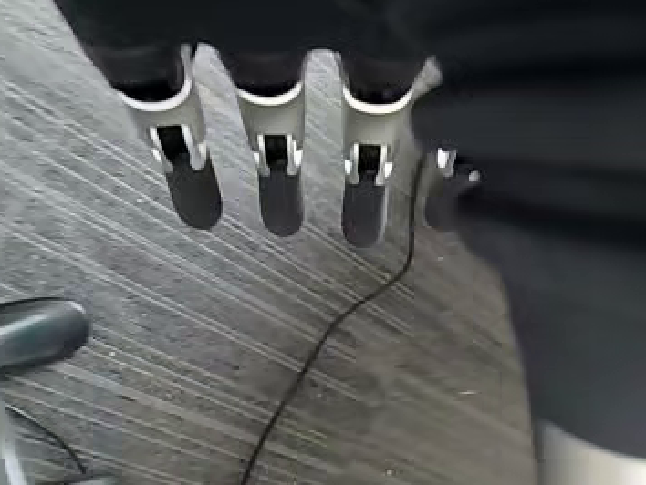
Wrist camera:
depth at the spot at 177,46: 10 centimeters.
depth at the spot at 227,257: 67 centimeters.
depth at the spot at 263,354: 71 centimeters.
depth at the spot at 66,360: 60 centimeters.
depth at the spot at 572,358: 6 centimeters.
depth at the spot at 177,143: 16 centimeters.
